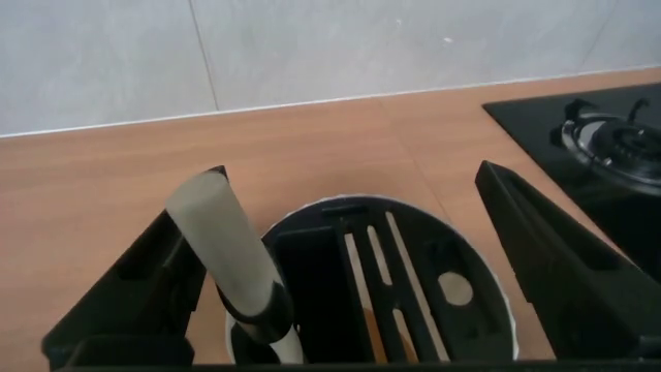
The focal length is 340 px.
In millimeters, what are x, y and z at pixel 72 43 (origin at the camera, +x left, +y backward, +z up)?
(397, -510, 223)

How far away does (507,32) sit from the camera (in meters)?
0.671

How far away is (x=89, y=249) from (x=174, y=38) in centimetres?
34.8

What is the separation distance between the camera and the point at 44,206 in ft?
1.446

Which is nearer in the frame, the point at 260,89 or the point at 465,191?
the point at 465,191

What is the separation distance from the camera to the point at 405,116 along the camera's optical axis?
0.650 meters

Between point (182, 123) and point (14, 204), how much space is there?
0.257 meters

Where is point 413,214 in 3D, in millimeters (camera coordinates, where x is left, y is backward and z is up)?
(-52, -210, -16)

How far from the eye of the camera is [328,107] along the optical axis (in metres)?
0.645

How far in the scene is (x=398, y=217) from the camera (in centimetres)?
20.9

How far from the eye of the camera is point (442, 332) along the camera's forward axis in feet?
0.513

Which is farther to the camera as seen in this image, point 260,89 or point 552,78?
point 552,78

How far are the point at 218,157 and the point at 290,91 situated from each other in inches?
8.38

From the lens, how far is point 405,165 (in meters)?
0.543

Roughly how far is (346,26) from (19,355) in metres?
0.616

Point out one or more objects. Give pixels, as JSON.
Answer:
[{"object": "burner", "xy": [609, 134]}, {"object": "cream-handled utensil", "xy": [229, 253]}]

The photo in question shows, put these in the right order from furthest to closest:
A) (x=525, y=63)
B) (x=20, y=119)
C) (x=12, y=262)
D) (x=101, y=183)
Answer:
(x=525, y=63)
(x=20, y=119)
(x=101, y=183)
(x=12, y=262)

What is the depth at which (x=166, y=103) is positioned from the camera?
61.2 centimetres
